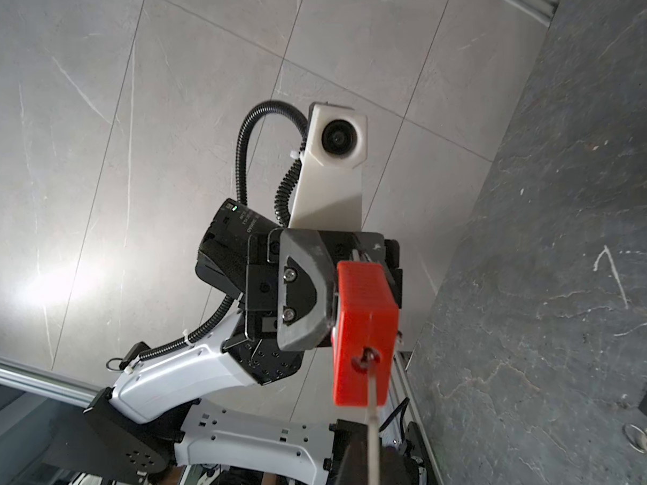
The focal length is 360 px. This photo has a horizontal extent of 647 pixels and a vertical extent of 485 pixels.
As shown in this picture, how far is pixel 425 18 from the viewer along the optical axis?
68.7cm

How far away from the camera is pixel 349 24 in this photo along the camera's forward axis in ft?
2.283

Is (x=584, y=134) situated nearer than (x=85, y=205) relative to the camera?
Yes

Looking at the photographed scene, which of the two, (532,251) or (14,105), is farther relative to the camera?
(14,105)

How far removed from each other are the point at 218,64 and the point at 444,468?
73.9 centimetres

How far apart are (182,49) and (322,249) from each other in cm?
67.0

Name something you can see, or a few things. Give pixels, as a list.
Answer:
- thin silver key (372,407)

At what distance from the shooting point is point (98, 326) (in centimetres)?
80.1

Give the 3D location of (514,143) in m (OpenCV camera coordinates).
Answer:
(0.327, -0.157, 0.575)

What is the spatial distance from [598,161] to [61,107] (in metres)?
0.872

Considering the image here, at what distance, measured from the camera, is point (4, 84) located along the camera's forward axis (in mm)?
733

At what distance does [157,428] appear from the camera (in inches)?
18.45

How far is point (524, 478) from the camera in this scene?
31.5 centimetres

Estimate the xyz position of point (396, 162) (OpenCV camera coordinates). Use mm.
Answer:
(153, -153, 730)

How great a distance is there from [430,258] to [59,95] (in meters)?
0.760

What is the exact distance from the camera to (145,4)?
706mm

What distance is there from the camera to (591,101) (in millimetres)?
412

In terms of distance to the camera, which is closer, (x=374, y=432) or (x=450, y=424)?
(x=374, y=432)
